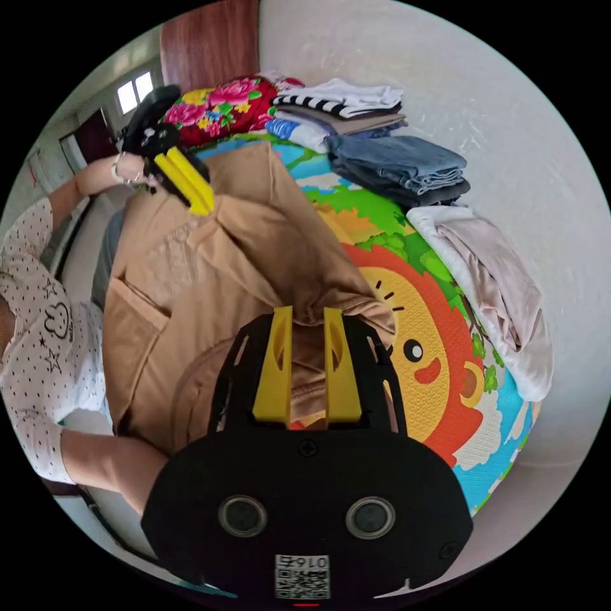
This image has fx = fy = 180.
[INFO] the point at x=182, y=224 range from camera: 0.311 meters
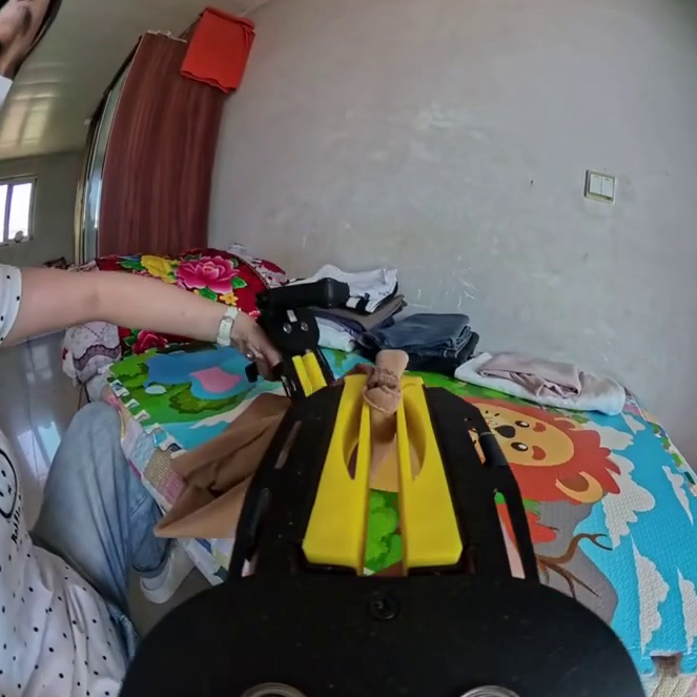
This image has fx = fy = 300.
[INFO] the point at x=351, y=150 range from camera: 1.243 meters
